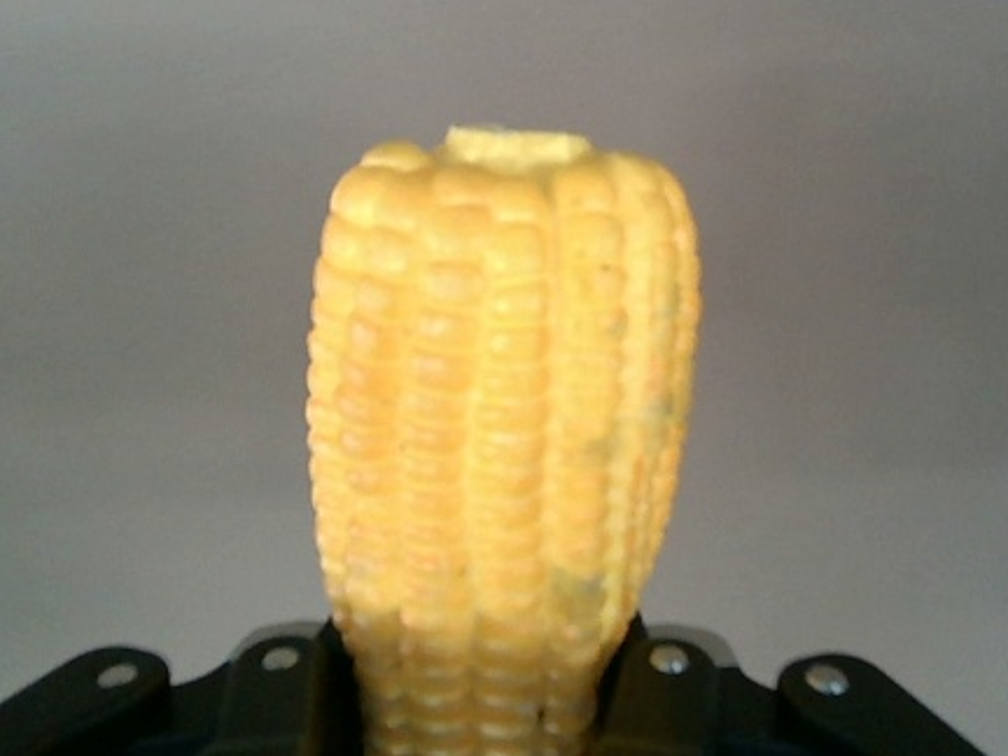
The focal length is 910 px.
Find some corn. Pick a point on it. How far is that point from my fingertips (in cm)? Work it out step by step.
Where the fingertips would meet: pixel (504, 589), depth ≈ 16.4 cm
Corn: pixel (502, 337), depth ≈ 10.5 cm
Ahead = object depth − fingertip depth = 10.5 − 16.4 = -5.9 cm
Right of the fingertips ≈ 0.4 cm
Down from the fingertips ≈ -5.1 cm
Straight-line distance = √(ahead² + right² + down²) = √((-5.9)² + 0.4² + (-5.1)²) = 7.8 cm
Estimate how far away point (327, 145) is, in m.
0.329
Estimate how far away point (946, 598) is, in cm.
39.4
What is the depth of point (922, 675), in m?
0.413
